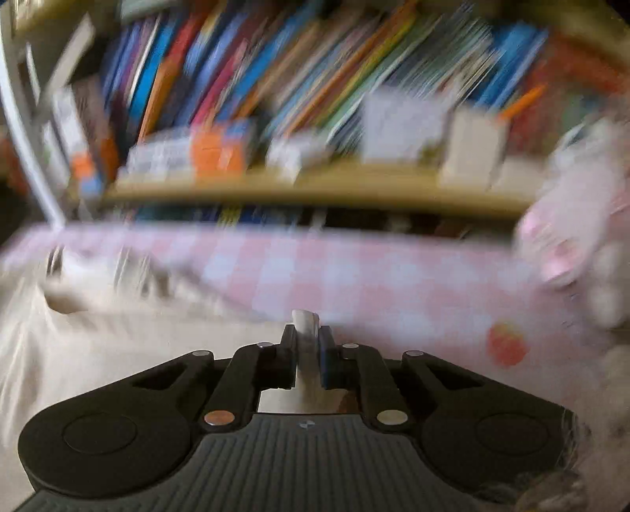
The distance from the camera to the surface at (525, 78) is 192mm.
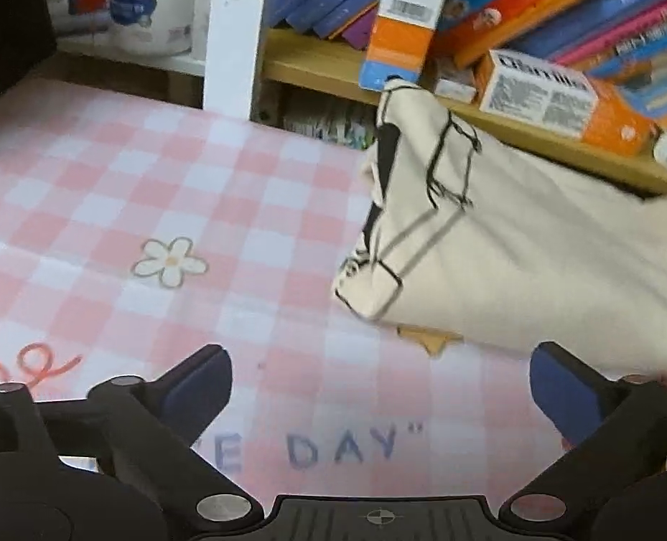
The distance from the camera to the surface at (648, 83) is 387mm.
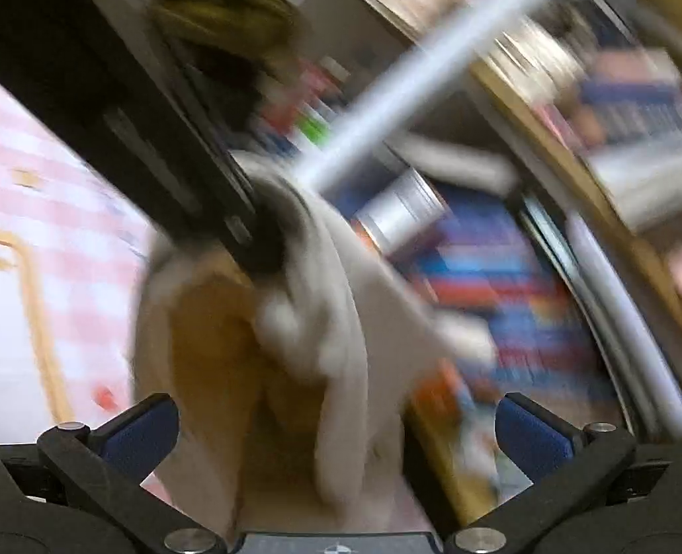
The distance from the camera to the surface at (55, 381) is 237mm.
